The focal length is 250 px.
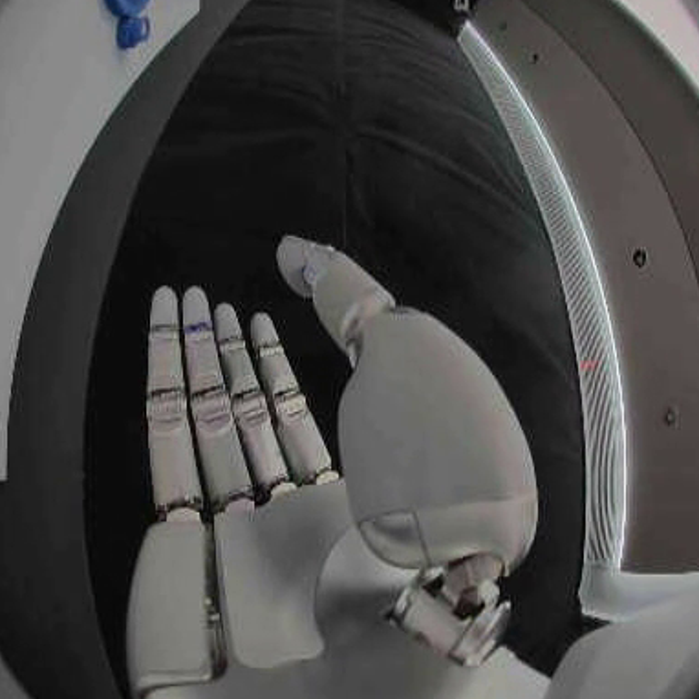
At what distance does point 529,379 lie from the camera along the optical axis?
81.4 centimetres

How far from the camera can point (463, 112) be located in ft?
3.623

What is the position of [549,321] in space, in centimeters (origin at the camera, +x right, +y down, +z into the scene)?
(95.1, -9.8, 94.4)

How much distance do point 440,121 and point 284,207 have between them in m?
0.928

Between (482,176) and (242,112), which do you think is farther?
(482,176)

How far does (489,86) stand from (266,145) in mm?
2144

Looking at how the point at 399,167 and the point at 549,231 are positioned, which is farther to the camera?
the point at 549,231

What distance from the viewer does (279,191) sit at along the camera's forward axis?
59.0cm

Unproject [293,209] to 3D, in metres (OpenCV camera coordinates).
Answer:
(-0.145, -0.295, 0.595)

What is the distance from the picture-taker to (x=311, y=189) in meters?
0.627

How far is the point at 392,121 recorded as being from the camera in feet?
2.685

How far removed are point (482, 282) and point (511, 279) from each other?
0.695 ft

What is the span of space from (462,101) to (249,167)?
1422 mm

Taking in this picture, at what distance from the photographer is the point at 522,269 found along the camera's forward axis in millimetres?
923

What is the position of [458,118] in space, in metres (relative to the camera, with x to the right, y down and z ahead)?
(0.613, -1.010, 1.047)

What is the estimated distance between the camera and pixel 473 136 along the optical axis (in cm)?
105.6

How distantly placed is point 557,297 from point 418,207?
926mm

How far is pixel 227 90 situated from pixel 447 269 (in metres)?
0.907

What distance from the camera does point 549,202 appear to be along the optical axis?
116.8 cm

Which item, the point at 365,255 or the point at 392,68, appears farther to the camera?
the point at 392,68

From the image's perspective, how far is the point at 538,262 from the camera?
1.012 metres
